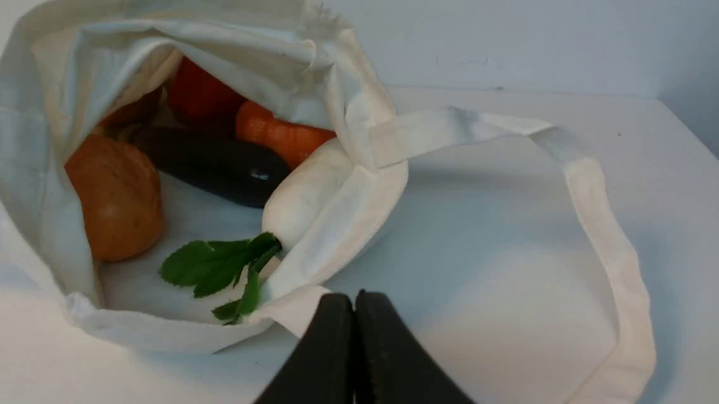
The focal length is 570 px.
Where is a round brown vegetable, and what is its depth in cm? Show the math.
Position in the image: (111, 171)
Edge pixels: (100, 136), (137, 254)
Size in pixels = √((137 - 100)² + (254 - 136)²) = 124 px
Physical size ≈ 7.3 cm
Depth = focal length · physical size / size in pixels = 570 · 7.3 / 124 = 33.6 cm
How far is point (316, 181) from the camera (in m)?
0.352
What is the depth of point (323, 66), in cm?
34.4
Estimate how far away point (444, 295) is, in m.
0.335
